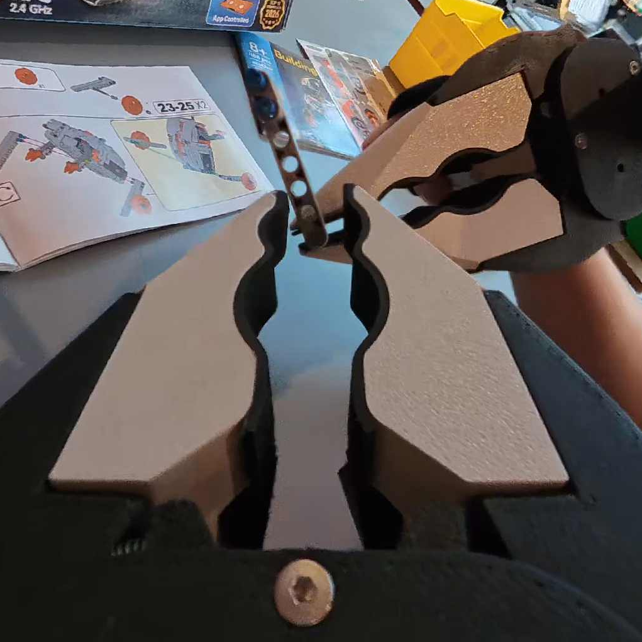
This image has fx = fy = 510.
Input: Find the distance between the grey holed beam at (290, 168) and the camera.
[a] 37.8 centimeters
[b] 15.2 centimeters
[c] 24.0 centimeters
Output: b
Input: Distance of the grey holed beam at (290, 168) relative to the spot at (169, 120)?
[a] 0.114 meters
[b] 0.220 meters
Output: b
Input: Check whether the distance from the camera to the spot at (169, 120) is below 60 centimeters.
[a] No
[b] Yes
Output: b
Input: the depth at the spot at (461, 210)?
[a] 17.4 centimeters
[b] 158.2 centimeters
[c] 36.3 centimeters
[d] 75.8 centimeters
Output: a
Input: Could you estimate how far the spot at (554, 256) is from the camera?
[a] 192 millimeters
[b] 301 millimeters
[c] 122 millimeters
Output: a
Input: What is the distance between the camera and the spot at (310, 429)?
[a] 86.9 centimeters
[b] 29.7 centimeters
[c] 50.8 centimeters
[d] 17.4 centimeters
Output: b
